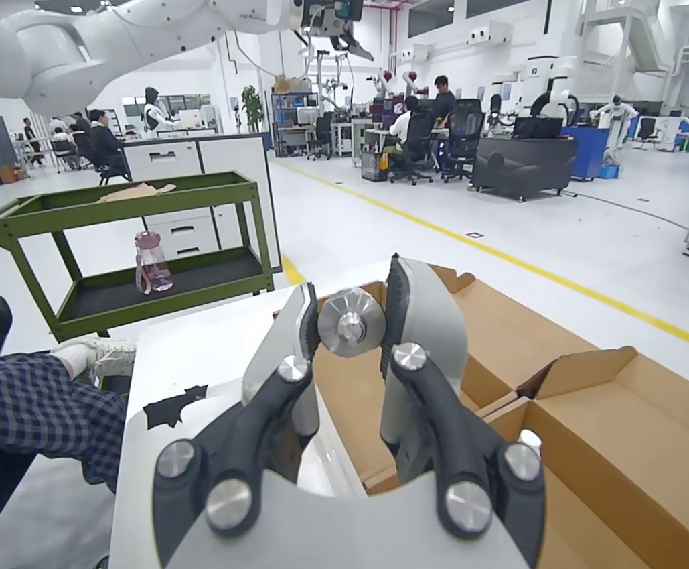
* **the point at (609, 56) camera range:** 477.5 centimeters.
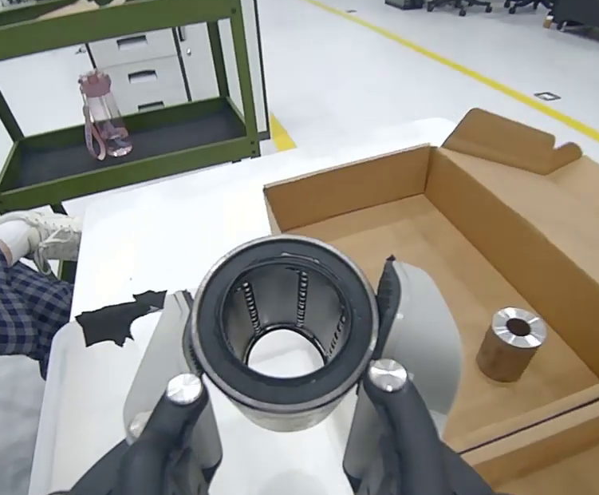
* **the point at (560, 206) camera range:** 42.1 centimeters.
